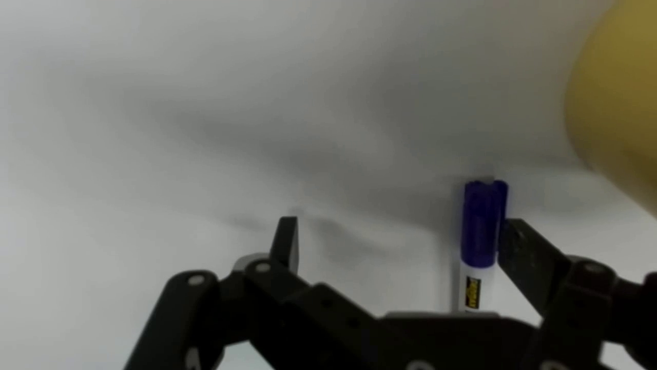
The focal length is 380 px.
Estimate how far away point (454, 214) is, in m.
0.176
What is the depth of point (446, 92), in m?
0.148
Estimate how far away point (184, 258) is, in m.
0.192
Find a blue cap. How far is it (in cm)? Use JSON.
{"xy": [484, 204], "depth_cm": 15.9}
